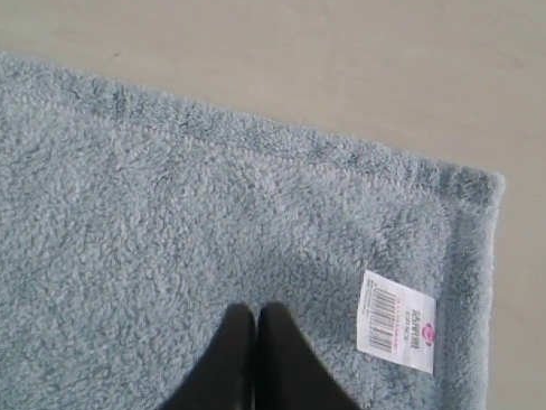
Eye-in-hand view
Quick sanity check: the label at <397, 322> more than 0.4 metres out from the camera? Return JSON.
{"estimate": false}
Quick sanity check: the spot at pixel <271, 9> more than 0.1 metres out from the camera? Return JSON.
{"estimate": true}
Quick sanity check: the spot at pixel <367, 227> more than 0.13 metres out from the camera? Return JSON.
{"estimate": true}
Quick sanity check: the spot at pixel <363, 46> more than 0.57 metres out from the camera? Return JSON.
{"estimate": false}
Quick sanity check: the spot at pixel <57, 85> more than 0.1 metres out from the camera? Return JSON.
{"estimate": true}
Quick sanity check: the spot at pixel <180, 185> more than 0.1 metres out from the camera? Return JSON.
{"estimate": true}
